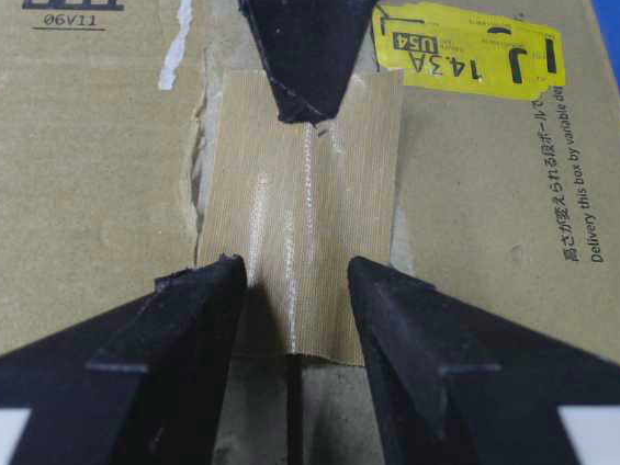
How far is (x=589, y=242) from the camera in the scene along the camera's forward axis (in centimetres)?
19.2

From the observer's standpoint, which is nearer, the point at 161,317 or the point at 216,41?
the point at 161,317

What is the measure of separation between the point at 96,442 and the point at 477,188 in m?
0.139

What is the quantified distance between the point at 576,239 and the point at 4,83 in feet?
0.532

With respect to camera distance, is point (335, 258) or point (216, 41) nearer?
point (335, 258)

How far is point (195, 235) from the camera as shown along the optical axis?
0.178 m

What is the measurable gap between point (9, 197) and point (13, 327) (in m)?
0.036

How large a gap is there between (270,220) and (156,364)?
8.4 centimetres

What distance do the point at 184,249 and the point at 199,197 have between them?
0.015 metres

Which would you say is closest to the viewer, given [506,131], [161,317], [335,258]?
[161,317]

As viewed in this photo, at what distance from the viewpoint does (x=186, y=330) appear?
0.107 metres

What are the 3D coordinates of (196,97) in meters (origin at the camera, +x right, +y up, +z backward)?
(-0.032, 0.038, -0.200)

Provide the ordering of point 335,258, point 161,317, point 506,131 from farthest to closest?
1. point 506,131
2. point 335,258
3. point 161,317

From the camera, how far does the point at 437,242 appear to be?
0.186 m

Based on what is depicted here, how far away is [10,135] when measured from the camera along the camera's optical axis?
19.0 cm

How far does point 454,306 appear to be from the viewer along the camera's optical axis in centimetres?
12.4

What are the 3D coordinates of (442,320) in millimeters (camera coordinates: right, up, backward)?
(22, -14, -116)

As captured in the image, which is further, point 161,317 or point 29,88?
point 29,88

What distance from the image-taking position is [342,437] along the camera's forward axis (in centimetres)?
16.4

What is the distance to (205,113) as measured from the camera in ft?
0.645

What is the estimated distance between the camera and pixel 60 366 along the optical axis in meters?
0.098

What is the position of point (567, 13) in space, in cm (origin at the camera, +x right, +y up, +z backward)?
(8.4, 7.1, -23.5)

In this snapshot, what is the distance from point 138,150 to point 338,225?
5.8 centimetres
